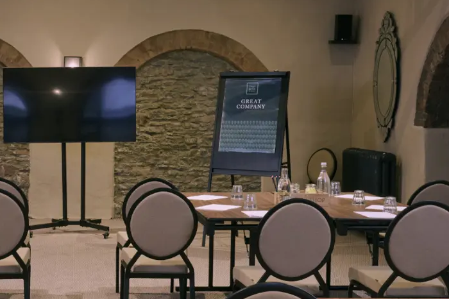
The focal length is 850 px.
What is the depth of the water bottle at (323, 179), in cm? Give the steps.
Opposite edges: (325, 162), (322, 192)
True span ≈ 20.8 cm
Apparent span = √((325 − 322)² + (192 − 162)²) = 30 px
Distance = focal length × true span / apparent span = 850 × 20.8 / 30 = 589.3 cm
